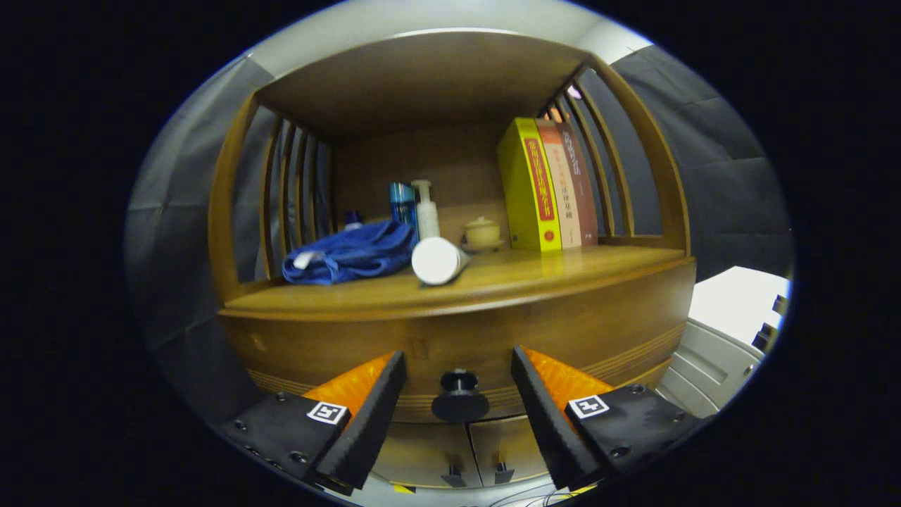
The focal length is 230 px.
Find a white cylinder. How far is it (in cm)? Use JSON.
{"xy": [439, 259], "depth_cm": 19.3}
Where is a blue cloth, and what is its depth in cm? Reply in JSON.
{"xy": [367, 252], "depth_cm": 27.6}
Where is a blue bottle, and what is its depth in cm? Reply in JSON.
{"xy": [402, 192], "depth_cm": 44.6}
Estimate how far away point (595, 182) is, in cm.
34.9
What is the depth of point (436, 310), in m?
0.162
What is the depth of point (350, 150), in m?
0.499
